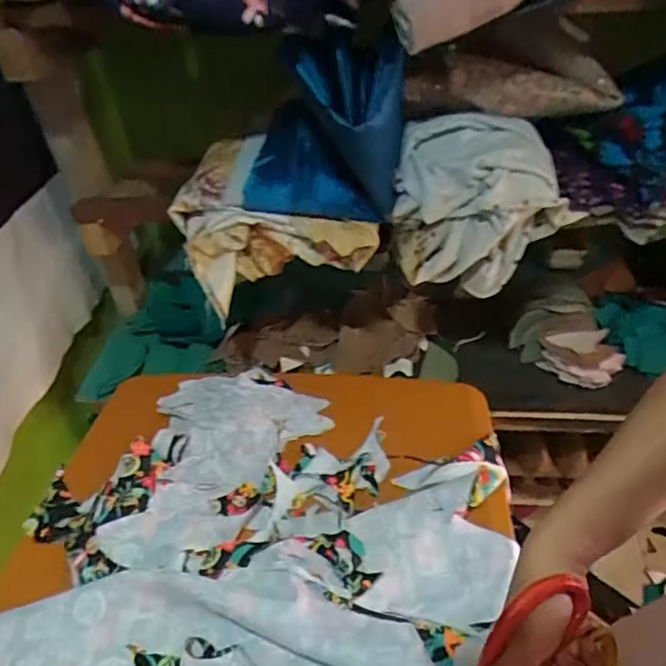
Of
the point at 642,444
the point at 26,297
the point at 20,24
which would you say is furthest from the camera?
the point at 26,297

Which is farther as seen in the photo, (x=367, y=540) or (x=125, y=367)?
(x=125, y=367)

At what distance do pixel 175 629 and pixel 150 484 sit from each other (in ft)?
0.491

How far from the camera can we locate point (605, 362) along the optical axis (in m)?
0.795

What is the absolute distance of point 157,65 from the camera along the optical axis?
72.4cm

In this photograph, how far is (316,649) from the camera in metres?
0.446

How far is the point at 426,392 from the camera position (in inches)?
27.35

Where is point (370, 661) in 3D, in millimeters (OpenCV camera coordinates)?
(29, 255, 447)

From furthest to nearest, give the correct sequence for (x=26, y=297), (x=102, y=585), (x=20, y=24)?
1. (x=26, y=297)
2. (x=20, y=24)
3. (x=102, y=585)

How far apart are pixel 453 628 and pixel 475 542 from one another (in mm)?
82

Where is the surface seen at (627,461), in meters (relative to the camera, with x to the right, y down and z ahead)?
(0.198, 0.086, 0.386)

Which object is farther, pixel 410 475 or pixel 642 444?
pixel 410 475

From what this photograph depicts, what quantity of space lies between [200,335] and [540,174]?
1.849 ft

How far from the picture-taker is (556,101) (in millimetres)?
667

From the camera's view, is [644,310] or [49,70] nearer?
[49,70]

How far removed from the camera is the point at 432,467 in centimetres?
60.2

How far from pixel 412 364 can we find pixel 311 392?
0.208 metres

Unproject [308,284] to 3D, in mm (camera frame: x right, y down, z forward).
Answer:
(-39, -76, 906)

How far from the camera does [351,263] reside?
0.689m

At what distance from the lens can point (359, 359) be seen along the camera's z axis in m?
0.893

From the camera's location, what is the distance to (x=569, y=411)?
2.550 ft

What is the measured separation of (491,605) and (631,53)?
2.157 feet

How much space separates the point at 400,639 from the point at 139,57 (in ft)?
2.324
